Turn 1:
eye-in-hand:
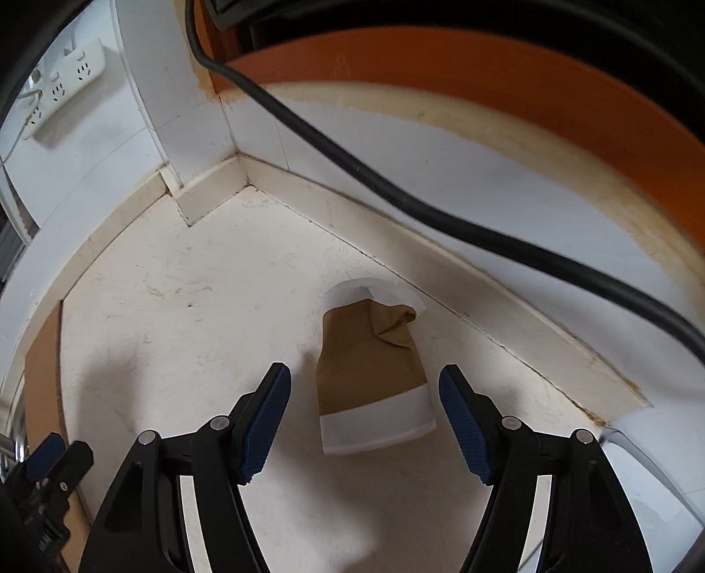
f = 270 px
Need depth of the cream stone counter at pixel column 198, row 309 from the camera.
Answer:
6.8 inches
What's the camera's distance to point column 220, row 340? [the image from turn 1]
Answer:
6.2 inches
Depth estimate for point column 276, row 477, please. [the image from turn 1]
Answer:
4.3 inches
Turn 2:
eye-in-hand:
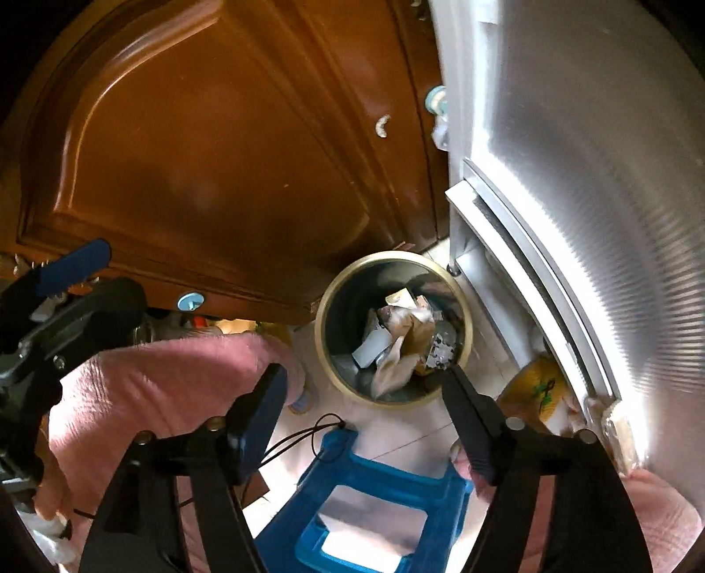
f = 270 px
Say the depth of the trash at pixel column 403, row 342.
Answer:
19.7 inches
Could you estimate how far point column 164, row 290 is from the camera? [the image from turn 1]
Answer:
7.3 inches
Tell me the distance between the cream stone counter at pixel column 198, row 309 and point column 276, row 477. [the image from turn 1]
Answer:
5.0 inches
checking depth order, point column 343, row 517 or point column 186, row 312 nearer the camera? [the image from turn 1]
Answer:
point column 343, row 517
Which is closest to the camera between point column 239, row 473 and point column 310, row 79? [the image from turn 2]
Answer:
point column 239, row 473
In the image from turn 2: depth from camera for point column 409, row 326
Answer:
19.4 inches
